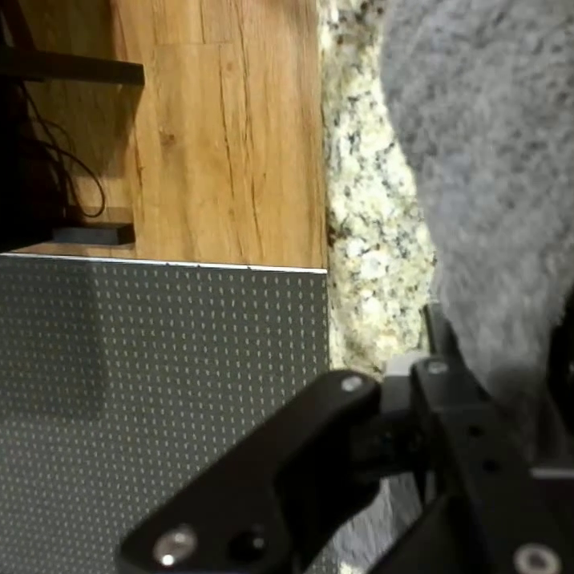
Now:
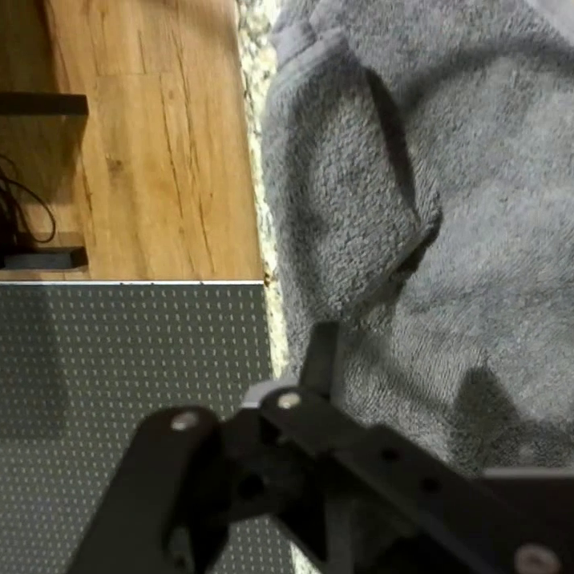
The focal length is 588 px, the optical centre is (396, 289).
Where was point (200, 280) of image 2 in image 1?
[247, 264]
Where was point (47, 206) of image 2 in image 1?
[98, 179]
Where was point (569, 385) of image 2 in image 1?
out of view
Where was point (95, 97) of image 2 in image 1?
[152, 67]
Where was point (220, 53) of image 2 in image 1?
[283, 22]
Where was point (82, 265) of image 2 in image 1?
[129, 243]
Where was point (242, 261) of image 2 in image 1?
[293, 247]
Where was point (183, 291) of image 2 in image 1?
[230, 275]
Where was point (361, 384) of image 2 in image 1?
hidden
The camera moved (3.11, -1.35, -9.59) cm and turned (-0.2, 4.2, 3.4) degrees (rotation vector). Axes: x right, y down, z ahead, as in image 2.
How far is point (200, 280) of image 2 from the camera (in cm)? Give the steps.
In image 1: (247, 264)
Lens distortion: small
Corrected for the turn = (247, 264) rotated by (0.2, -4.2, -3.4) degrees = (199, 272)
Shift in y = 272 - 280 = -8 px, too small to triangulate
Depth ≈ 128.0 cm
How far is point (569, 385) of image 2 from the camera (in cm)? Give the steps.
In image 1: out of view, so can't triangulate
Depth ≈ 29.9 cm
